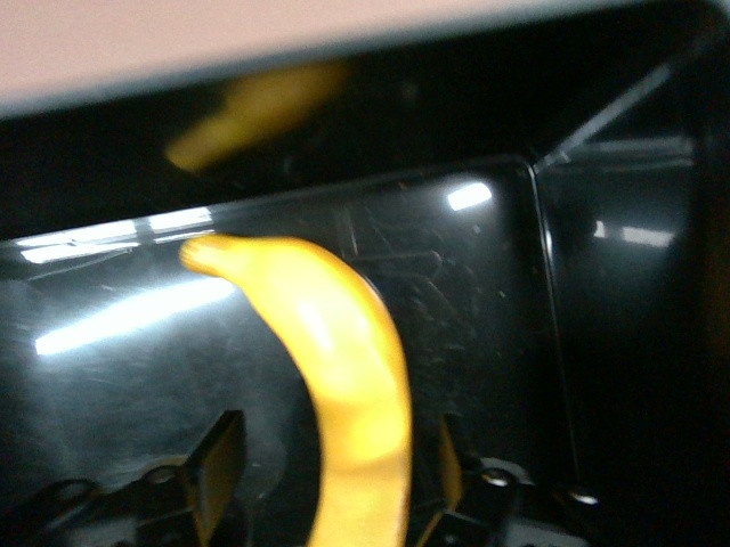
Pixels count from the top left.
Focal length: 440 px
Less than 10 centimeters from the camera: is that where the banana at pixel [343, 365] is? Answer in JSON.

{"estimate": false}

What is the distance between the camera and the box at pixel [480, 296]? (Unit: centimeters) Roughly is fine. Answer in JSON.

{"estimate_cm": 19}

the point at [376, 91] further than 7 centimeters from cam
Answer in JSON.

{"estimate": true}

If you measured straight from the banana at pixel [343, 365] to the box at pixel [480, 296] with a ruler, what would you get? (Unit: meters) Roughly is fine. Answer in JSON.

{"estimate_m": 0.07}

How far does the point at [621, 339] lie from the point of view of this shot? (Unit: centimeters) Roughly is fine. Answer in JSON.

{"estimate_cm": 15}

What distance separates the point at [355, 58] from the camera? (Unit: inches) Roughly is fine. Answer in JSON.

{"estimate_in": 4}

